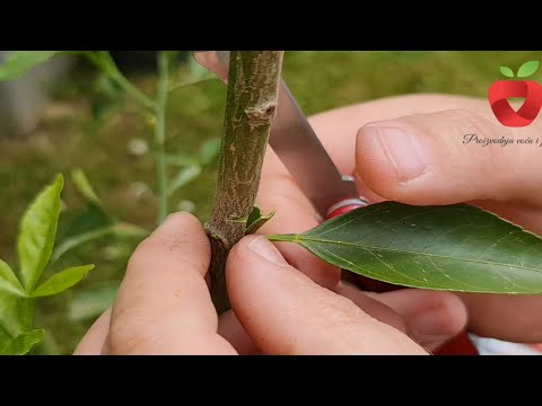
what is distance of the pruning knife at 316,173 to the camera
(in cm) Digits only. 27.1
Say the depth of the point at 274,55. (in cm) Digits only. 20.4
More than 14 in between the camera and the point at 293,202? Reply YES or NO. NO
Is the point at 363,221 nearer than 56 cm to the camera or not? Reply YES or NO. YES
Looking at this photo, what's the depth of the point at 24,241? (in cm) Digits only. 22.7
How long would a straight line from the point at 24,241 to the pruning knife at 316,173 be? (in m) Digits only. 0.076
